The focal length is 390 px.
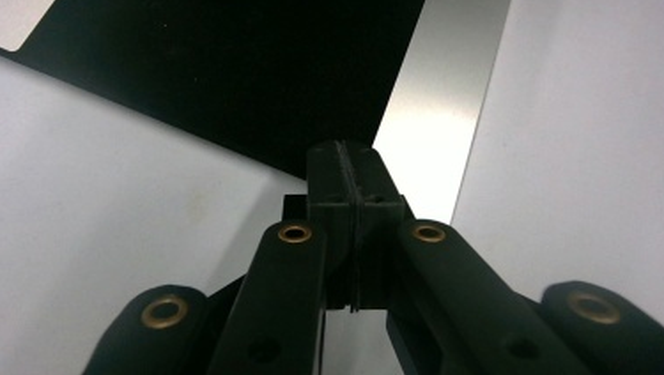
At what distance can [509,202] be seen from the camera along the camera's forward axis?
0.123 m

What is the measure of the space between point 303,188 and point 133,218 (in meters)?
0.047

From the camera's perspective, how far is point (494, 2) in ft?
0.488

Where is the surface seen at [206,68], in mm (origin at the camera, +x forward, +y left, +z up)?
(117, 39, 37)

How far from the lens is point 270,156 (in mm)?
113

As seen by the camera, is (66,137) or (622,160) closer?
(66,137)

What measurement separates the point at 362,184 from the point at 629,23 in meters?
0.148

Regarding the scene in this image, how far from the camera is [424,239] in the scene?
73 mm

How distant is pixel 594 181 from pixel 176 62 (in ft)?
0.462

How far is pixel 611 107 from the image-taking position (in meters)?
0.143

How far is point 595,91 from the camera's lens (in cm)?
14.4

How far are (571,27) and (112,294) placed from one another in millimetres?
182

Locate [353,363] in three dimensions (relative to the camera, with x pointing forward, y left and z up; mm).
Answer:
(100, -5, -46)

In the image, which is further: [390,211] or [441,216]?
[441,216]

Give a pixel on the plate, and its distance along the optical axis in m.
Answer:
(436, 94), 0.131 m

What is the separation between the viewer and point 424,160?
0.401 ft

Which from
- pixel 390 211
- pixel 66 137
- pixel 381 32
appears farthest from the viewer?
pixel 381 32

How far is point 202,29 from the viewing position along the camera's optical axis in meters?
0.121
